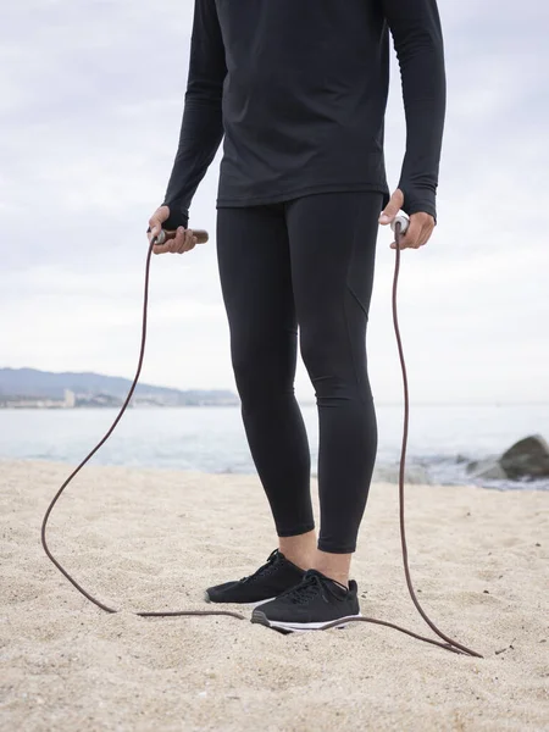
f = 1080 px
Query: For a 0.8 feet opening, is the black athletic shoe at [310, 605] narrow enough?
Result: yep
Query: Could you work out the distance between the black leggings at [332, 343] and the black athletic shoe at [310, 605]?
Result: 1.7 feet
